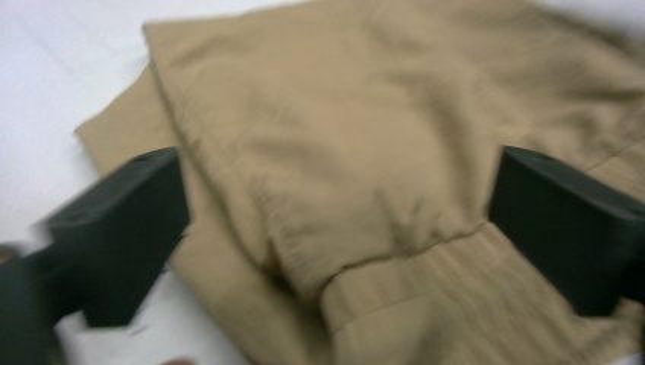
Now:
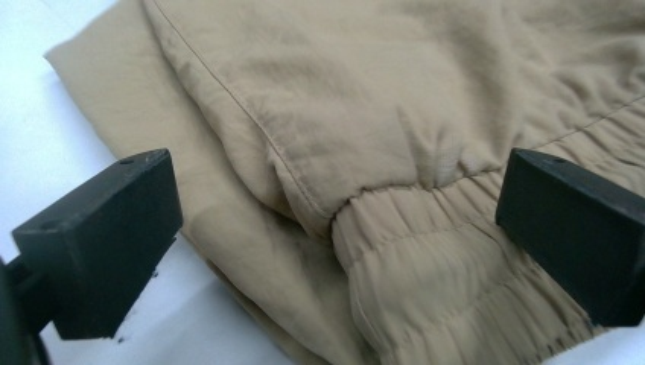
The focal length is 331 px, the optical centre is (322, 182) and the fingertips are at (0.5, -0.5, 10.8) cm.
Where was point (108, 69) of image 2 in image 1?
[130, 138]
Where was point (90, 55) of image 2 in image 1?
[114, 127]
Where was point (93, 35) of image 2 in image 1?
[115, 112]
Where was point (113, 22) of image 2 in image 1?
[133, 99]
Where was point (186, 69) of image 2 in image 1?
[197, 144]
